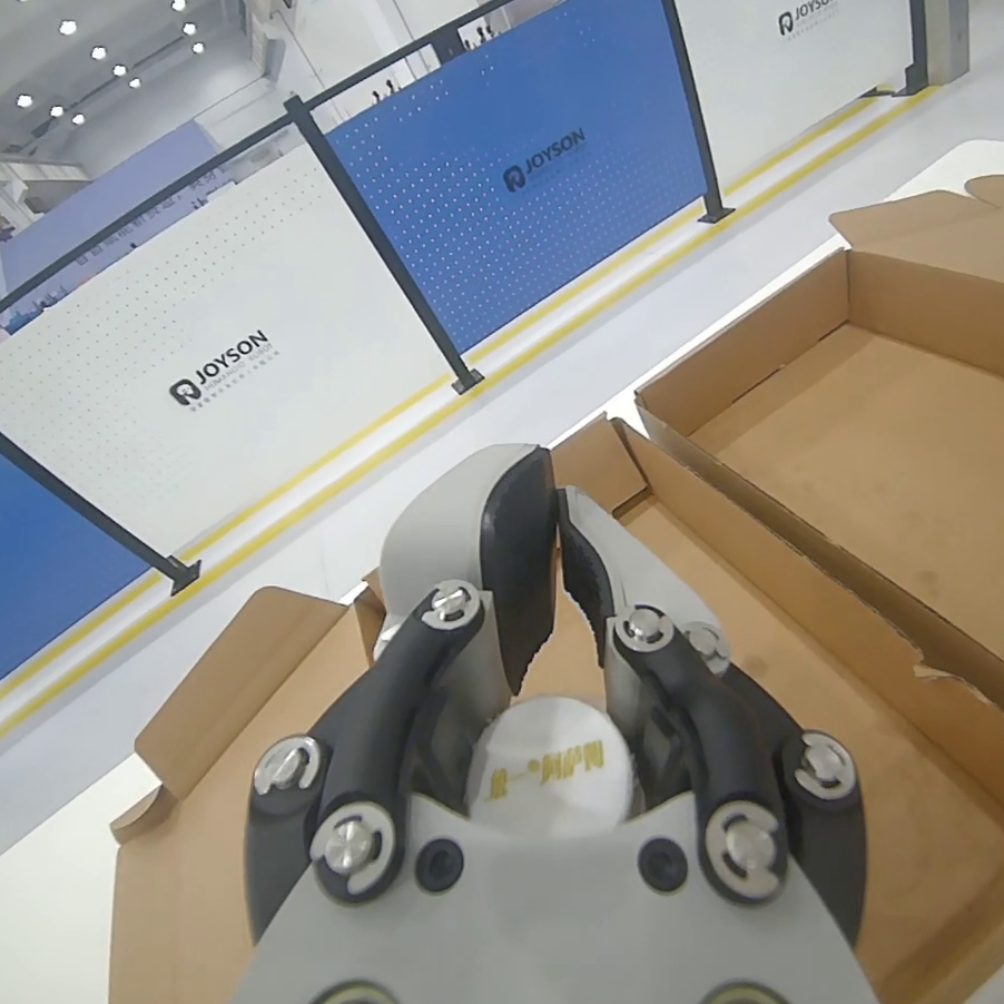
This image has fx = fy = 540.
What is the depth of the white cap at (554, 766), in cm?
9.4
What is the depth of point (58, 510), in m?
1.920
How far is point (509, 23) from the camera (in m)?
1.925
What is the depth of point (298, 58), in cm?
305.7
